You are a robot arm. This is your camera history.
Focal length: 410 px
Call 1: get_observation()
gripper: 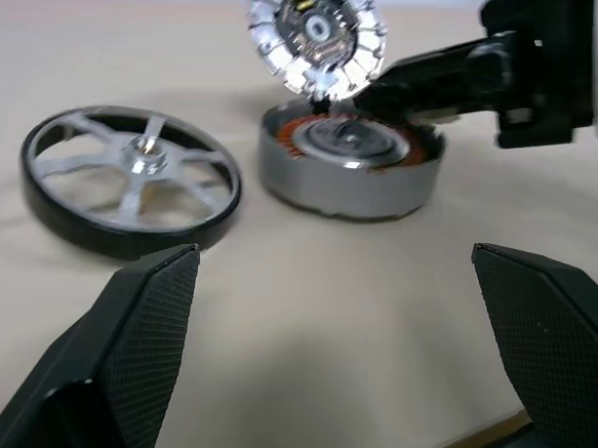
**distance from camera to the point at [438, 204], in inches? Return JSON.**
{"value_in": 8.4}

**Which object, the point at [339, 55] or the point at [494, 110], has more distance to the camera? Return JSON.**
{"value": "point at [339, 55]"}

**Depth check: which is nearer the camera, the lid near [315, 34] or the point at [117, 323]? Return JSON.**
{"value": "point at [117, 323]"}

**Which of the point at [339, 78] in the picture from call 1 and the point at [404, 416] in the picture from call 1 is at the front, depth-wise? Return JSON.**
{"value": "point at [404, 416] in the picture from call 1"}

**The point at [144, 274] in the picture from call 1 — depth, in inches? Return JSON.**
{"value_in": 2.9}

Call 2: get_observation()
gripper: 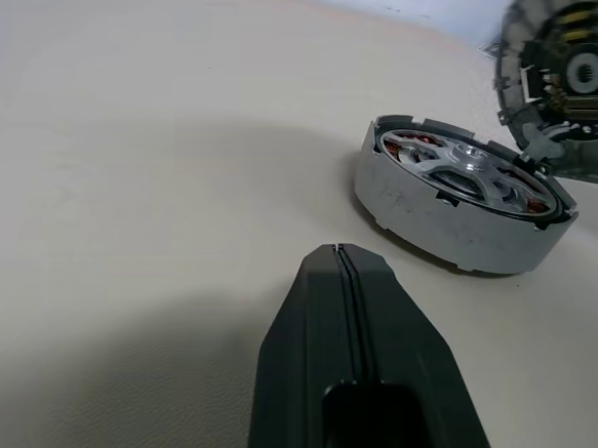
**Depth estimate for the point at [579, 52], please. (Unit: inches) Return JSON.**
{"value_in": 5.7}

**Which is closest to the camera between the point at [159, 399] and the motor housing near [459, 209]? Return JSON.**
{"value": "point at [159, 399]"}

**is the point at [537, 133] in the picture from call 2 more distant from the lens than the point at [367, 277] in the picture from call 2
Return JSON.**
{"value": true}

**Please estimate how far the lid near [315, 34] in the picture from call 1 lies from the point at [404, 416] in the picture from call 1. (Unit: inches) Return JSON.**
{"value_in": 8.3}

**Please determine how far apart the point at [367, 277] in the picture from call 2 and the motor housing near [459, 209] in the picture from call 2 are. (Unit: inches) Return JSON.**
{"value_in": 3.4}

